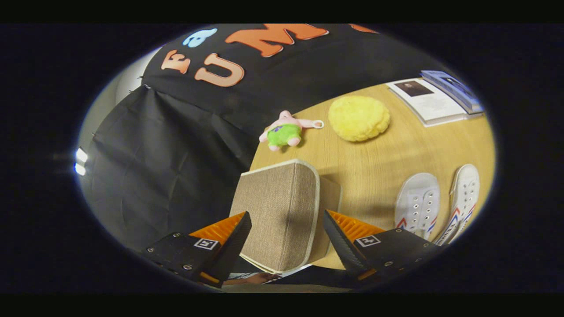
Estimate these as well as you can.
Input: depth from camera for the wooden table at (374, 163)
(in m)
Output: The camera is 0.309m from the wooden table at (374, 163).
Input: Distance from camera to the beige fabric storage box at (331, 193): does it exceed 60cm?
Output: No.
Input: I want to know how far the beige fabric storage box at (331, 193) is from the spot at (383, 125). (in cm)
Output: The distance is about 23.4cm.
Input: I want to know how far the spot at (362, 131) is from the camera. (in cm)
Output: The spot at (362, 131) sits about 31.7cm away.
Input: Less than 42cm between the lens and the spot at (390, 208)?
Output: Yes.
